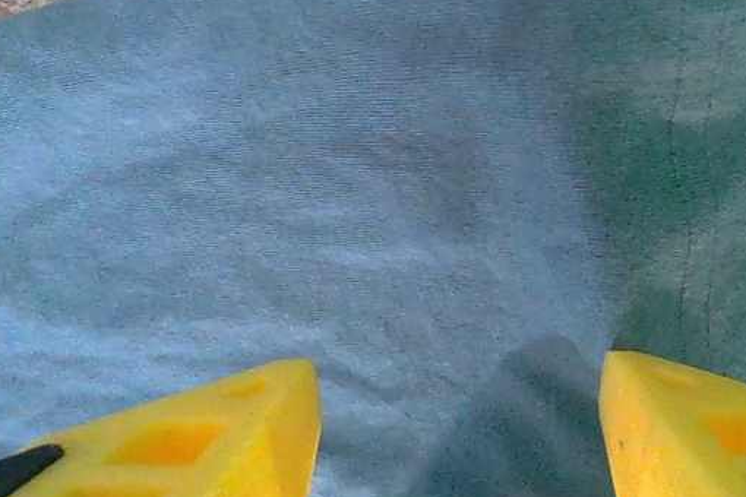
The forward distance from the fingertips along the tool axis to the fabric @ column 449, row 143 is 3 cm.
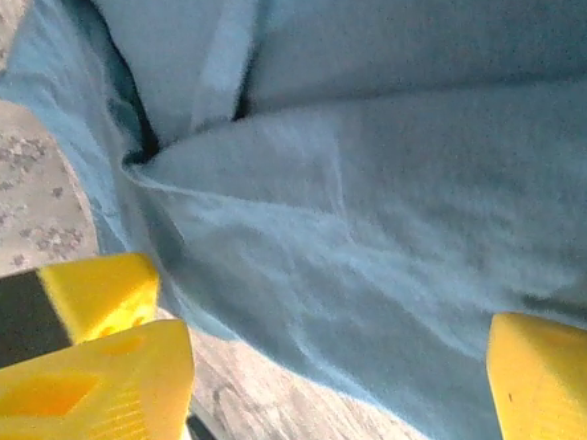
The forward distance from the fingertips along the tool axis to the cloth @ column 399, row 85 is 3 cm.
